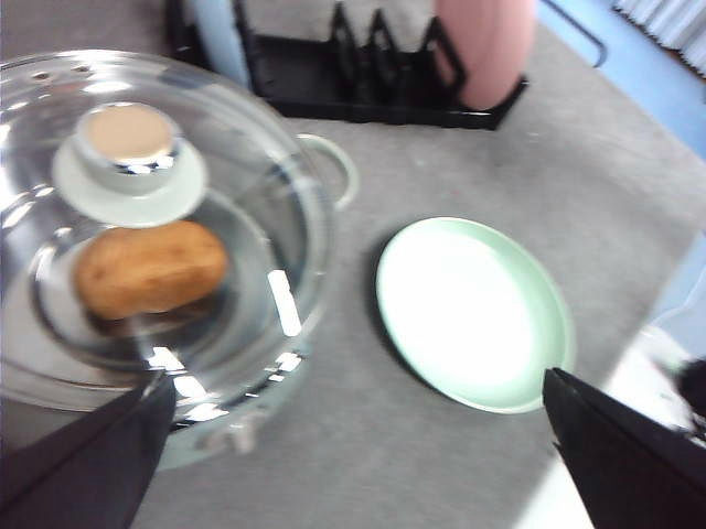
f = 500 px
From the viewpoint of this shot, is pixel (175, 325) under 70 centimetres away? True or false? true
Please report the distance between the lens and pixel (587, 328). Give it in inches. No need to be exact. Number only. 21
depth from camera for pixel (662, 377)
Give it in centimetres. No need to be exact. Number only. 54
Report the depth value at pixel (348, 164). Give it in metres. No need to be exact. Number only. 0.38
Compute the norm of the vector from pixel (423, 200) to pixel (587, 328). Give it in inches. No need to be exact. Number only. 9
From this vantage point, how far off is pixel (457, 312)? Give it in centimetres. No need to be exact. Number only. 50
